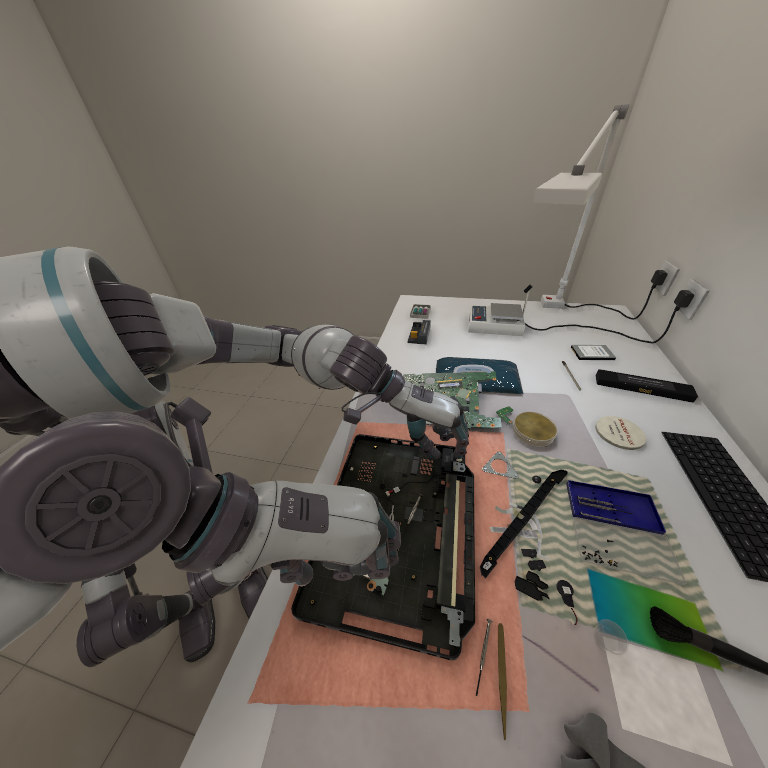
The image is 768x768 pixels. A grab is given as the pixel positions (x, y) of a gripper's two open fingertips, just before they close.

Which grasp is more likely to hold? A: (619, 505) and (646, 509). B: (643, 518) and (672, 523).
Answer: B

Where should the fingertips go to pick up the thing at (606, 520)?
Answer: [[615, 549], [620, 585]]

